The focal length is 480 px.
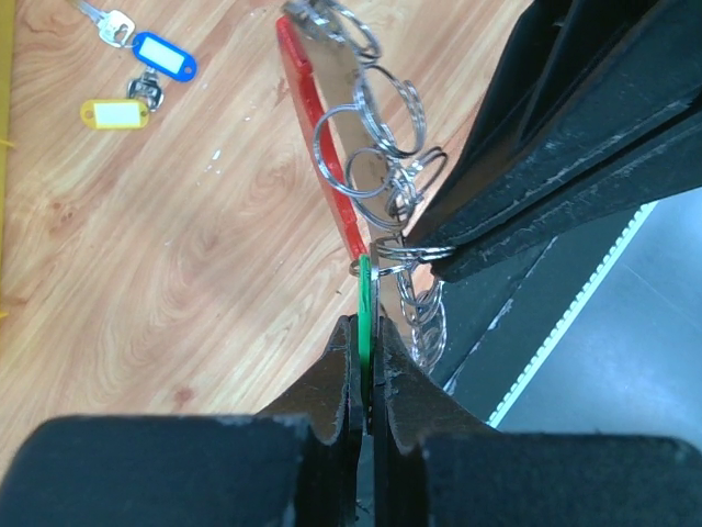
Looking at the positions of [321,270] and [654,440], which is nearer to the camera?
[654,440]

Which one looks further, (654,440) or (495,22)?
(495,22)

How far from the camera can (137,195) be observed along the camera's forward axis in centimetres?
37.8

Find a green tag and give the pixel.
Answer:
(364,288)

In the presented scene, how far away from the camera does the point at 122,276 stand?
1.248 ft

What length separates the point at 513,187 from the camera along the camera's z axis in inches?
4.17

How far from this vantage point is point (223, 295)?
1.292 ft

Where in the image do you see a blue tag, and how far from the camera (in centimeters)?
(165, 54), 36.8 centimeters

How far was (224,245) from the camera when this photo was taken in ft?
1.28

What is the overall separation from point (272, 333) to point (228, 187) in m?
0.12

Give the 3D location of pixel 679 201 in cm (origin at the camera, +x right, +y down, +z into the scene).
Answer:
(32.5, -6.2, 45.3)

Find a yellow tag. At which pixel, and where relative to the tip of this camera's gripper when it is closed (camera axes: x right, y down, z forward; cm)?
[115,113], offset (-18.4, -13.3, 21.8)

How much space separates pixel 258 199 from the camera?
39.3 centimetres

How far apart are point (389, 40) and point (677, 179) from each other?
352 millimetres

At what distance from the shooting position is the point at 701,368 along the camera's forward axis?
18.48 inches

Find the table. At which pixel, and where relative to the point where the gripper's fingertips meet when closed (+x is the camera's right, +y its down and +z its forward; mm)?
(172, 275), offset (-148, -10, 237)

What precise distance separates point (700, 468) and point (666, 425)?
0.55 metres

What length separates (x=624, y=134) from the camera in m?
0.09

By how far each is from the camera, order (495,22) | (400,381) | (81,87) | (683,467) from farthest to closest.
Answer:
(495,22)
(81,87)
(400,381)
(683,467)

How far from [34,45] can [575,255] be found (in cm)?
47.7

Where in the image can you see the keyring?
[318,154]

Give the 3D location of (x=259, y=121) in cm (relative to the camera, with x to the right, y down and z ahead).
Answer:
(-7.4, -11.5, 38.9)
